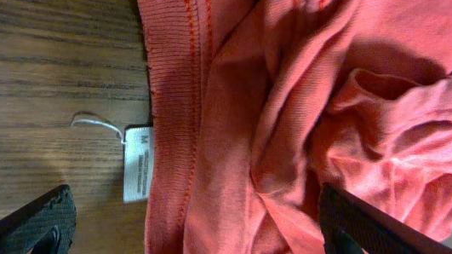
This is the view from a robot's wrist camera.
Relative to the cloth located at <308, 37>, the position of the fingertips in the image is lower.
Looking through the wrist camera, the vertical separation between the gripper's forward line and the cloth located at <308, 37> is 5.2cm up.
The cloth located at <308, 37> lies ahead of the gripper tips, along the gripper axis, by 1.6cm.
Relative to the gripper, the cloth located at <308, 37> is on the right.
